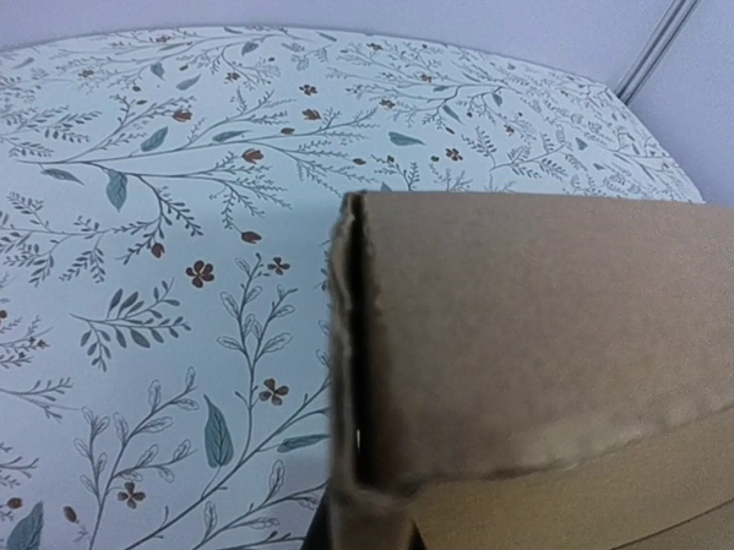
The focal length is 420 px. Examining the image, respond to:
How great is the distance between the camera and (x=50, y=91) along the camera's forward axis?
27.2 centimetres

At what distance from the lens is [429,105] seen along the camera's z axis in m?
0.39

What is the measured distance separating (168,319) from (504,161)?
0.32 metres

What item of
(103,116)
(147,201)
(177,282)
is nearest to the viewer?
(177,282)

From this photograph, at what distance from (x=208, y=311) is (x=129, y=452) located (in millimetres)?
86

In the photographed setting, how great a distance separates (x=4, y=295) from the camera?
0.18m

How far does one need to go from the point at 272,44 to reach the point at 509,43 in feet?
1.16

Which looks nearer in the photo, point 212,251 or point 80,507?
point 80,507

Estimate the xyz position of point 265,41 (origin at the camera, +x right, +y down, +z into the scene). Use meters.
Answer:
(-0.107, -0.248, 0.387)

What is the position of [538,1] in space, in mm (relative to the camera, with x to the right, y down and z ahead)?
(244, -386, 471)

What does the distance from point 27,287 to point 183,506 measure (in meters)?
0.15

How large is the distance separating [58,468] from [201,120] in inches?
10.19

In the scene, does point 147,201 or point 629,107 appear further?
point 629,107

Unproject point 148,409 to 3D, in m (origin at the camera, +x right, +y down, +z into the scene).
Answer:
(-0.104, 0.065, 0.175)

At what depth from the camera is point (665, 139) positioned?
61.7 cm

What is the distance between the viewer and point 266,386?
19.9cm

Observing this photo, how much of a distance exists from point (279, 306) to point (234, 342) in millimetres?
33

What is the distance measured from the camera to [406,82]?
404mm

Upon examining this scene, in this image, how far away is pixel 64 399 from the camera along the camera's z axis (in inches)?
6.40

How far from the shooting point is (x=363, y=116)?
34.7cm

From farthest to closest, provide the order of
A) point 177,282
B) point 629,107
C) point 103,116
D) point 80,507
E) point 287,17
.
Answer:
point 629,107, point 287,17, point 103,116, point 177,282, point 80,507

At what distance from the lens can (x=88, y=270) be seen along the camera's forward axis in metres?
0.20
